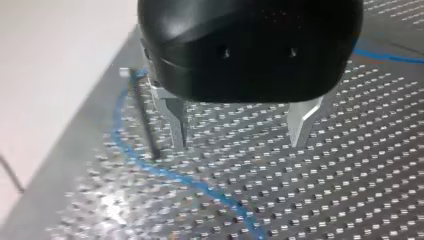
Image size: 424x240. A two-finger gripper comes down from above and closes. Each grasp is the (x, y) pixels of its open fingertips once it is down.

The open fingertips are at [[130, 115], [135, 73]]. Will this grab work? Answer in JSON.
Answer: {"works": true}

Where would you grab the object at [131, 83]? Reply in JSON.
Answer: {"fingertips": [[112, 82], [157, 104]]}

